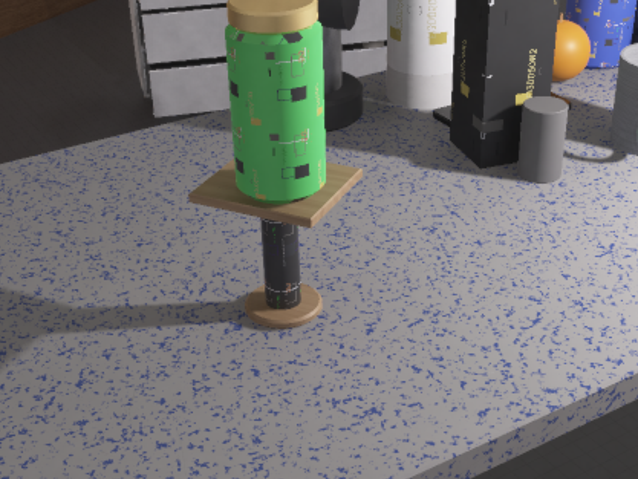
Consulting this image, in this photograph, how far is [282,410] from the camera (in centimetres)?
73.0

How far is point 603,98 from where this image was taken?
1203 mm

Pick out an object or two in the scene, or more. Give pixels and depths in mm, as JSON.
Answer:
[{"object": "jar", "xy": [603, 3], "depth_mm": 1236}, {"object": "box", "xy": [501, 46], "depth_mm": 994}]

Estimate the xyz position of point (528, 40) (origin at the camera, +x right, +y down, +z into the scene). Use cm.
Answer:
(19.8, -18.8, 100.0)

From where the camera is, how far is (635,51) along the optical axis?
1.090 m

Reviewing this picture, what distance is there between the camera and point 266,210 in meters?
0.747

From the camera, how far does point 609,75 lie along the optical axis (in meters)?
1.264

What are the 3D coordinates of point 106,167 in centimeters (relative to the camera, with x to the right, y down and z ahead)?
(-21.5, -7.2, 107.6)

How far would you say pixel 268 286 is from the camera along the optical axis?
32.33 inches

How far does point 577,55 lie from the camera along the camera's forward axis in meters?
1.212

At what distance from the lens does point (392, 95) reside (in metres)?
1.204
